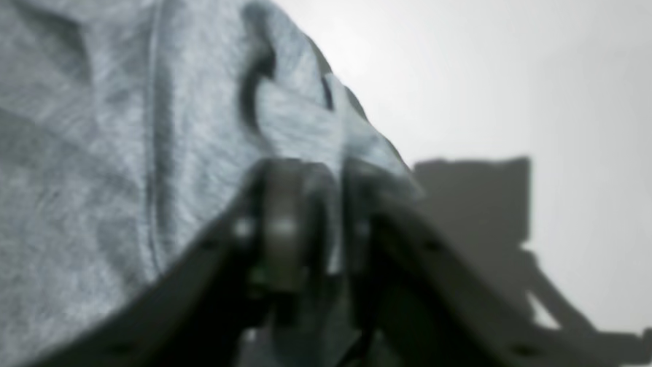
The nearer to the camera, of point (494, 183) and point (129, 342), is point (129, 342).
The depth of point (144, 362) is 52 millimetres.
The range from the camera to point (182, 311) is 63 millimetres.
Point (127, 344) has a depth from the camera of 55 millimetres.
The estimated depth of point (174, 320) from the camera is 61 millimetres.
